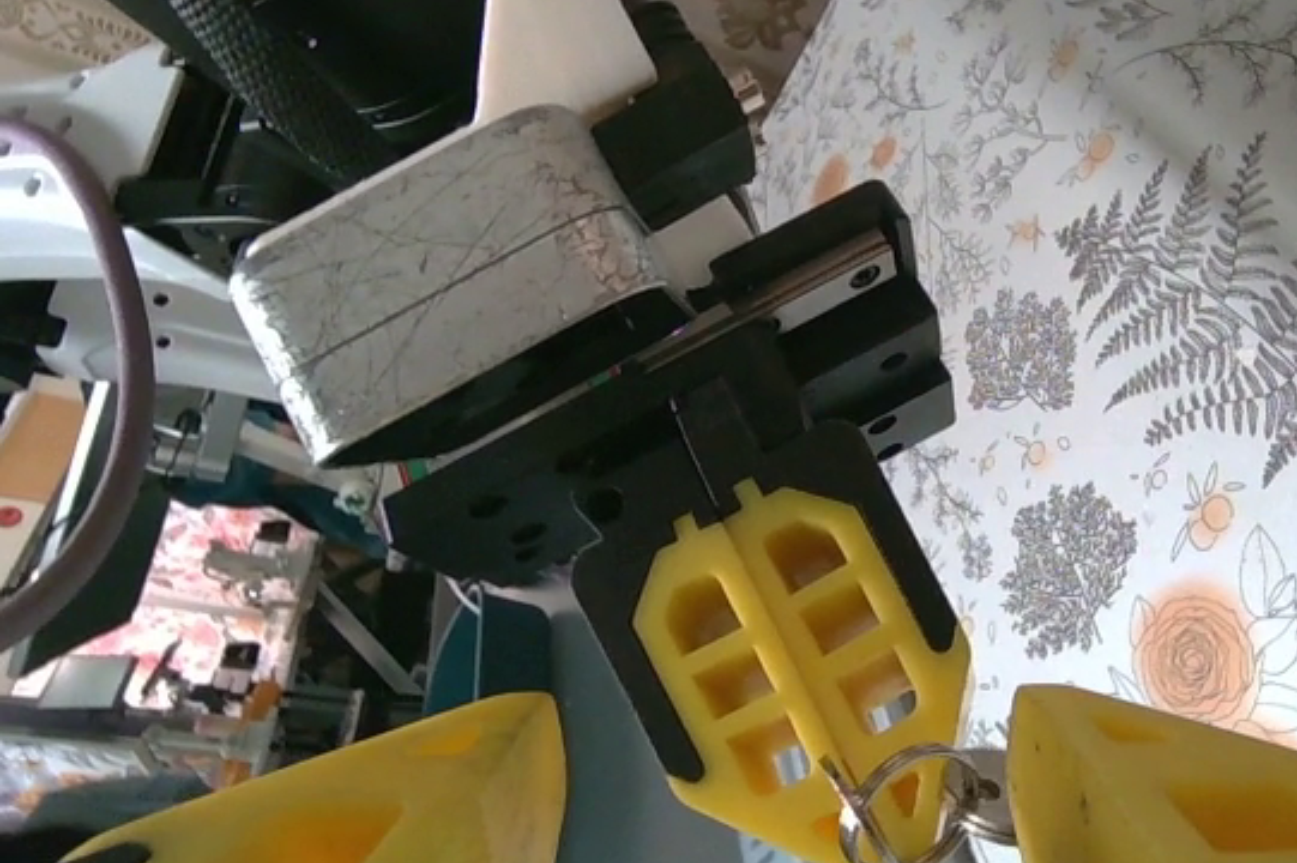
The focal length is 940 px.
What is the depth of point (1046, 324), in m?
0.364
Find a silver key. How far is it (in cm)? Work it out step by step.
Location: (988, 821)
Edges: (972, 749), (983, 837)
Apparent size = √((983 − 972)² + (837 − 749)²) = 89 px
Actual size ≈ 1.3 cm
Depth = focal length × actual size / apparent size = 940 × 1.3 / 89 = 13.7 cm
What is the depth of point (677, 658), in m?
0.142
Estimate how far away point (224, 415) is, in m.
0.897
